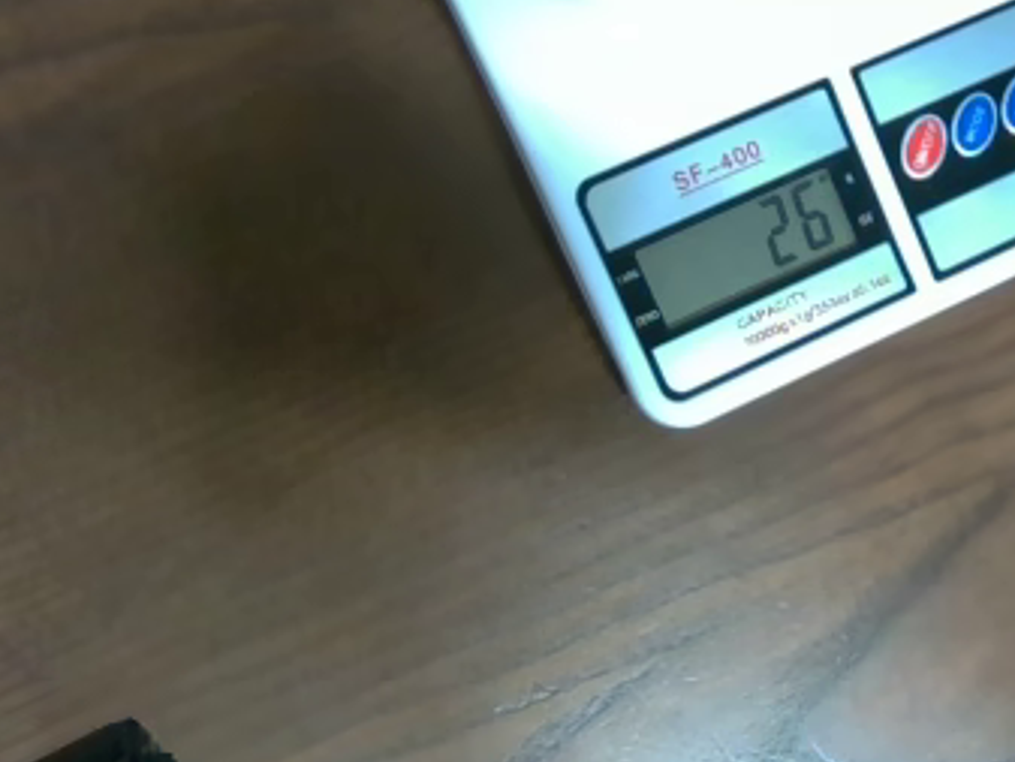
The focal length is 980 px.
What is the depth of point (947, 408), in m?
0.253
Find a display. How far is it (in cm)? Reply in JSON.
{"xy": [775, 236], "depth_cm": 23.2}
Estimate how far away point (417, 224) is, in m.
0.240
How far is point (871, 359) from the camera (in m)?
0.252
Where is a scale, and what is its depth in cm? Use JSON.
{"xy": [823, 94], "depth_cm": 23.3}
